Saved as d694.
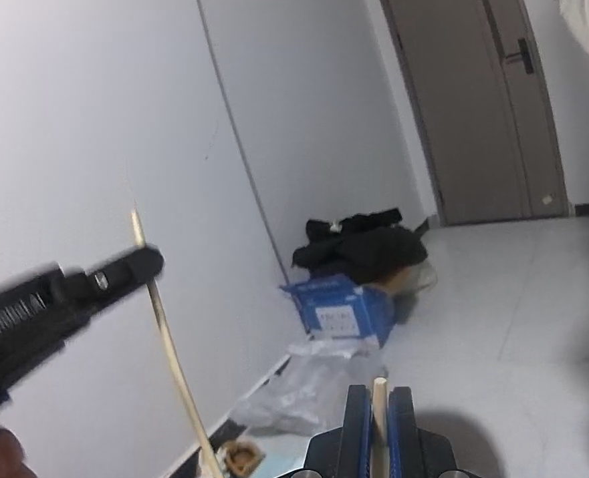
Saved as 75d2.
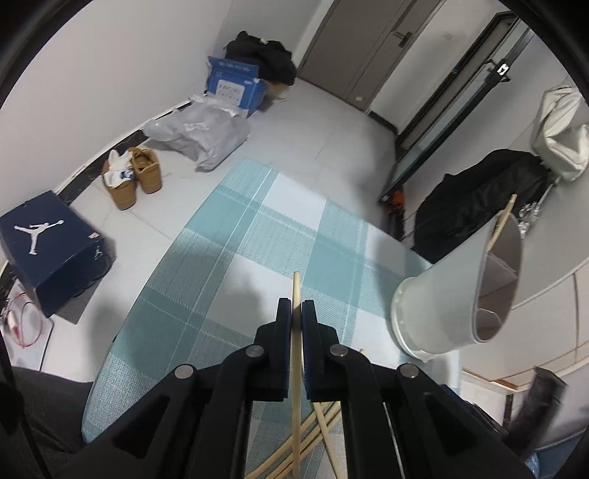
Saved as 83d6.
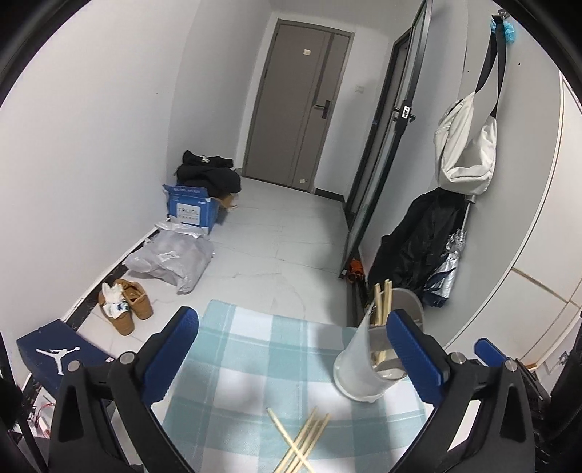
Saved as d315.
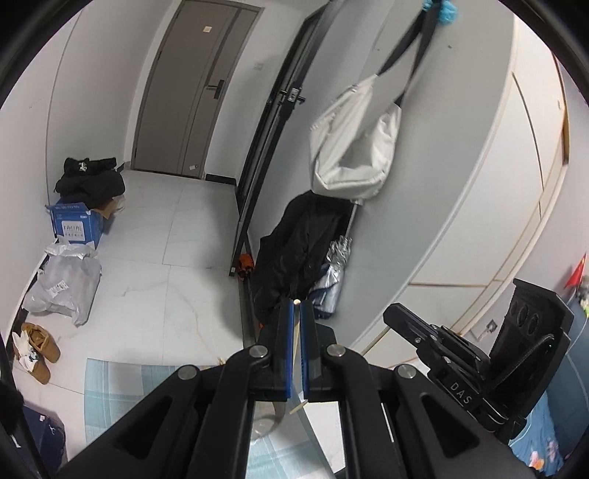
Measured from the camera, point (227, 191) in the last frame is 7.3 ft away.
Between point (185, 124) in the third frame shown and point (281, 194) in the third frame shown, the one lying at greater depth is point (281, 194) in the third frame shown.
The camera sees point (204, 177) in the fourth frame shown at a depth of 7.4 ft.
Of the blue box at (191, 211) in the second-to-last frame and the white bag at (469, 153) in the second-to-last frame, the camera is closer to the white bag.
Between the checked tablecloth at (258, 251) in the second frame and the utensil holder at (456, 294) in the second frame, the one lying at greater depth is the checked tablecloth.
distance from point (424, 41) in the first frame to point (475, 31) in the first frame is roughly 1.1 ft
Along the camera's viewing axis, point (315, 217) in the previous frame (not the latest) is 6.6 ft out.
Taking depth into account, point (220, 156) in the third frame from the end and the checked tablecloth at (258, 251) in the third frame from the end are 2.3 ft apart.
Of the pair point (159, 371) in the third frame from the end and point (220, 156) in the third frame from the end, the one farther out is point (220, 156) in the third frame from the end.
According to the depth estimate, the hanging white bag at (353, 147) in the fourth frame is 1.6 ft from the camera.
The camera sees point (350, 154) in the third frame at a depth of 7.5 ft.
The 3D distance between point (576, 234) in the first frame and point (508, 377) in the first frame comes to 4.1 ft.
